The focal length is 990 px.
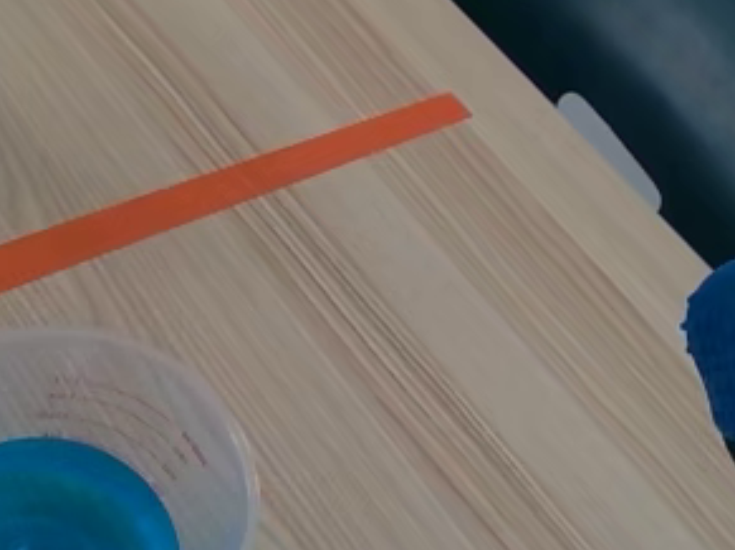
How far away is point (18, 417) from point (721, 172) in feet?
1.527

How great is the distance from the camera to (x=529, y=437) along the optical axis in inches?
16.53

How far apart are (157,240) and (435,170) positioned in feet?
0.514

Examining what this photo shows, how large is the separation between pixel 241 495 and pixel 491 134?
32.1 centimetres

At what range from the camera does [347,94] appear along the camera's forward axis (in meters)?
0.508

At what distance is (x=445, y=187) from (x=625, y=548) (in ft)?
0.630

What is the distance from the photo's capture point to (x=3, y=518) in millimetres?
297

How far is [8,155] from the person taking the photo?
0.403 metres

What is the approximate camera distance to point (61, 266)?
38.2cm

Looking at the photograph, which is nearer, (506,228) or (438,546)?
(438,546)

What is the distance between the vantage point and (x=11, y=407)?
0.285m

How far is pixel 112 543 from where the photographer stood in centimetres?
30.1

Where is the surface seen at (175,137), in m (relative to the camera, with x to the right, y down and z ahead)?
(-0.086, -0.062, 0.445)

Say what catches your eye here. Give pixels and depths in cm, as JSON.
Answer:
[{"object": "dark blue chair", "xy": [685, 54], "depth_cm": 61.4}]

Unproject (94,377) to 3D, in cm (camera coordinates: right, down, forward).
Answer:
(-7.6, 2.9, 27.7)

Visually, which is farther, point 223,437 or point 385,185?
point 385,185

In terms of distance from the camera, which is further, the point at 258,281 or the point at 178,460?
the point at 258,281

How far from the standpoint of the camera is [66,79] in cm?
44.1
